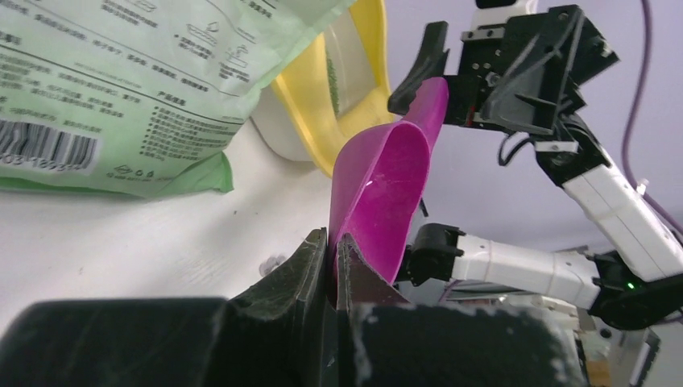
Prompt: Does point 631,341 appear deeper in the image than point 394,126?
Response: yes

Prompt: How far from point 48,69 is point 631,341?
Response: roughly 94.6 centimeters

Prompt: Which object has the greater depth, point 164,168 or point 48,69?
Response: Point 164,168 is the more distant one.

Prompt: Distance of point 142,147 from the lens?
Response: 24.9 centimeters, roughly.

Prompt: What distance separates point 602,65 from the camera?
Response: Approximately 33.7 centimeters.

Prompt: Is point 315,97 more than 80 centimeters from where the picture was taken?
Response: no

